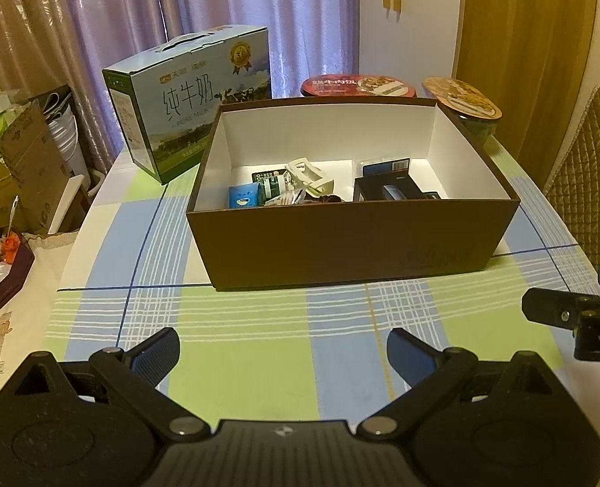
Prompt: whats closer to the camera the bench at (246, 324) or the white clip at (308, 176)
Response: bench

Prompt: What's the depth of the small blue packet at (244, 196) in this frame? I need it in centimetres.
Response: 46.7

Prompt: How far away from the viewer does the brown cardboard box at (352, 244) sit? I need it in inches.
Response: 12.8

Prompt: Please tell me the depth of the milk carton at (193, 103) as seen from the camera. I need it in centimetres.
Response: 47.3

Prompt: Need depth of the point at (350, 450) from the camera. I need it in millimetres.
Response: 52

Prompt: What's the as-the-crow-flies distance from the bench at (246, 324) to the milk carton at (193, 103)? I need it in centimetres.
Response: 35.4

